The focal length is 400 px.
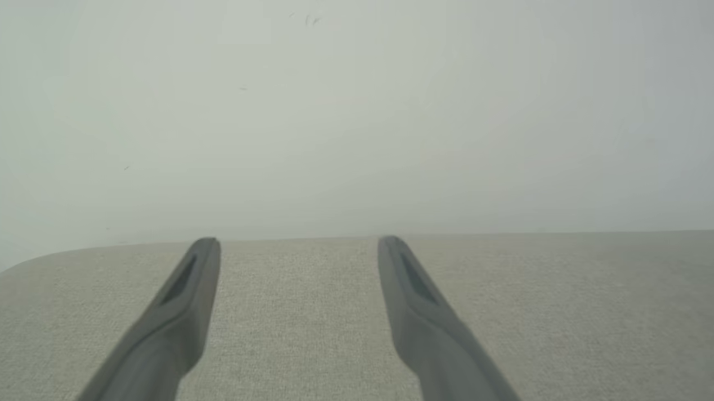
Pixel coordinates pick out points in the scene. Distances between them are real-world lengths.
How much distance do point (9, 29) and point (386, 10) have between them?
0.553 metres

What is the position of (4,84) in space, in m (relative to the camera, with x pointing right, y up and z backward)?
(-0.548, 0.184, -0.565)

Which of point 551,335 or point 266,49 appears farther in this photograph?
point 266,49

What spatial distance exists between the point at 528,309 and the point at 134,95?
602 millimetres

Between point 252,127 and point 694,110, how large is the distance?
70.2 cm

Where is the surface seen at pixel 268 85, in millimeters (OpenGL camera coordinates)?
(-134, 175, -605)

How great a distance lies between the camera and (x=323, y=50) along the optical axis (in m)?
0.594

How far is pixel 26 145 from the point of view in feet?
1.992

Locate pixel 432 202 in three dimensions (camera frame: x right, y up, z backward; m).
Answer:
(0.127, -0.004, -0.699)

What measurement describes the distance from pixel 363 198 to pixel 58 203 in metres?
0.539

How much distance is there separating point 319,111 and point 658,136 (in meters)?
0.548

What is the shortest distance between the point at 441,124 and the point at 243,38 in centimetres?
32.5

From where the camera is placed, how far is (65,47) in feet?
1.820

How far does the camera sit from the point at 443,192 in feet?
2.275

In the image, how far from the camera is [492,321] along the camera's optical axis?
0.339 meters

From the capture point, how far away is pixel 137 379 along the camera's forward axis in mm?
64

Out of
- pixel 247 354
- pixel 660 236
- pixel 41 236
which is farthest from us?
pixel 41 236

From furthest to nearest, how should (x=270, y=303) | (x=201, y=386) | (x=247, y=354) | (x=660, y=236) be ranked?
1. (x=660, y=236)
2. (x=270, y=303)
3. (x=247, y=354)
4. (x=201, y=386)

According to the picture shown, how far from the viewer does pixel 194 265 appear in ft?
0.296

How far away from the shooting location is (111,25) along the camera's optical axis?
1.808ft

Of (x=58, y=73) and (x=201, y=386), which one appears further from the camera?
(x=58, y=73)

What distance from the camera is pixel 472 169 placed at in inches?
26.89

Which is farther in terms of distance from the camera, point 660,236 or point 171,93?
point 171,93
